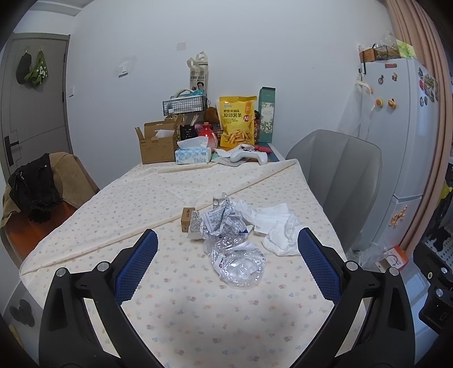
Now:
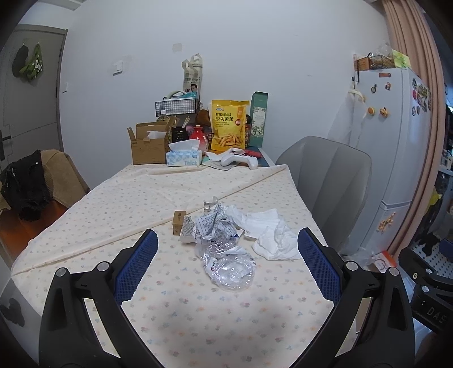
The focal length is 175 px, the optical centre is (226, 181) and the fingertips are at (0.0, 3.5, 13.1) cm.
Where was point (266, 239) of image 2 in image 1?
[276, 234]
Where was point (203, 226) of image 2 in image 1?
[210, 222]
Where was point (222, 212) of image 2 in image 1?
[230, 207]
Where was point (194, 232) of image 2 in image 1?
[201, 228]
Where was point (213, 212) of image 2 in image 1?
[221, 207]
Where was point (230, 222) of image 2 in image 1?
[239, 217]
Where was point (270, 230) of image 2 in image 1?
[280, 225]
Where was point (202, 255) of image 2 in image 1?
[210, 252]
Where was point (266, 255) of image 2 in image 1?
[276, 251]
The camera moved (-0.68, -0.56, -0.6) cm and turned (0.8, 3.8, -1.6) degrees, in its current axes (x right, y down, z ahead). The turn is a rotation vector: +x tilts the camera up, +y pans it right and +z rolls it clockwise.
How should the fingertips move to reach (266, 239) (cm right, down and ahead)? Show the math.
Match in image 1: (276, 234)
Lens distortion: small
Corrected for the turn = (276, 234) rotated by (-0.8, -3.8, 1.6) degrees = (262, 237)
Parallax in x = 262 − 266 = -4 px, too small to triangulate
Depth ≈ 30.5 cm
Right of the camera ≈ 7.4 cm
Down from the camera ≈ 10.7 cm
From the fingertips = (right, down, depth) − fingertips = (7.4, 10.7, 30.5) − (0.0, 3.5, 13.1) = (7.4, 7.2, 17.4) cm
Between the fingers? no
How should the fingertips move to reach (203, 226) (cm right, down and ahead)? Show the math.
Match in image 1: (210, 222)
Lens distortion: small
Corrected for the turn = (210, 222) rotated by (-0.8, -3.8, 1.6) degrees = (197, 224)
Parallax in x = 197 − 203 = -6 px, too small to triangulate
Depth ≈ 25.5 cm
Right of the camera ≈ -3.5 cm
Down from the camera ≈ 6.8 cm
From the fingertips = (right, down, depth) − fingertips = (-3.5, 6.8, 25.5) − (0.0, 3.5, 13.1) = (-3.5, 3.3, 12.4) cm
Between the fingers? no
